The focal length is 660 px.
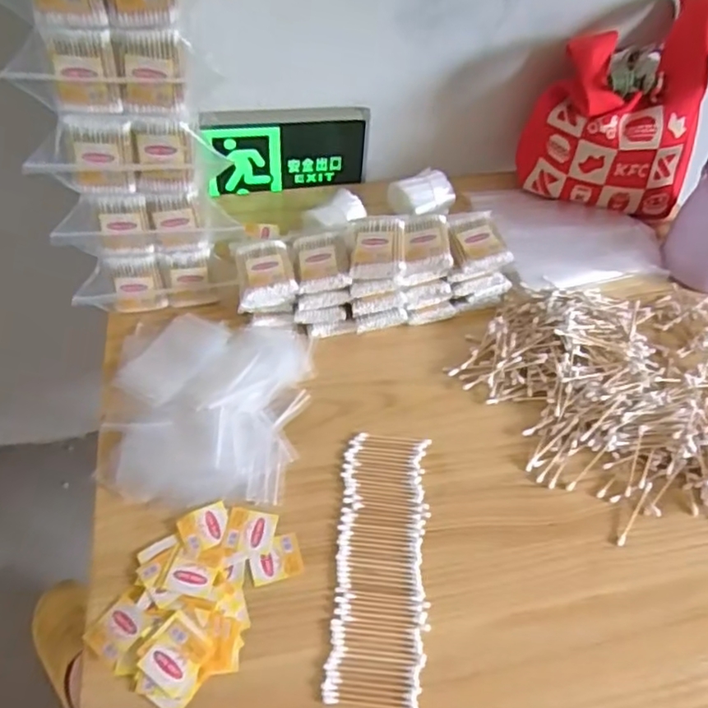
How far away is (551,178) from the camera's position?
2.828 ft

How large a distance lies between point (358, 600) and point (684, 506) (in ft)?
1.036

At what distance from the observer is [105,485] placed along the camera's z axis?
599mm

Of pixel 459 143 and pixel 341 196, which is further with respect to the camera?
pixel 459 143

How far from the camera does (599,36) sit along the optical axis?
2.537 feet

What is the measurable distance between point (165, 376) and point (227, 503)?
0.501 feet

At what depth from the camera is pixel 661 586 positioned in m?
0.552

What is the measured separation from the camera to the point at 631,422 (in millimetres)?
635

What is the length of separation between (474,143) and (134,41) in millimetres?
511

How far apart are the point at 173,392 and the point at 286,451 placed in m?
0.127

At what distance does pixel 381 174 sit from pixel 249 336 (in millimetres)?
344

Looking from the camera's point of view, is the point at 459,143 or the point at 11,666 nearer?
the point at 459,143

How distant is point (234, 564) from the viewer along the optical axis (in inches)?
21.96

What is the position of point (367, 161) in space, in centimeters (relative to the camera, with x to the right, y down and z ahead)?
(1.9, -26.1, 89.2)

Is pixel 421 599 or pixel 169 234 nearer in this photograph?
pixel 421 599

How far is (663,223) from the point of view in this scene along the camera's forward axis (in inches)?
34.33

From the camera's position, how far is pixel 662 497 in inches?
23.84

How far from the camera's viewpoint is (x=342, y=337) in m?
0.728

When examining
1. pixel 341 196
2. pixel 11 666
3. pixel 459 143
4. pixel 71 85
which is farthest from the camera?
pixel 11 666

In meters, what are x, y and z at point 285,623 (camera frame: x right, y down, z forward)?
(-0.055, 0.217, 0.530)

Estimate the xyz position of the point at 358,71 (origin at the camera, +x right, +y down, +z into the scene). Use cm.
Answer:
(0.5, -35.3, 82.3)

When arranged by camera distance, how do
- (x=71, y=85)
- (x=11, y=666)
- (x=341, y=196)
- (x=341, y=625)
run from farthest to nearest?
(x=11, y=666) → (x=341, y=196) → (x=71, y=85) → (x=341, y=625)

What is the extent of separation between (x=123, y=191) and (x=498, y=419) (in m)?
0.433
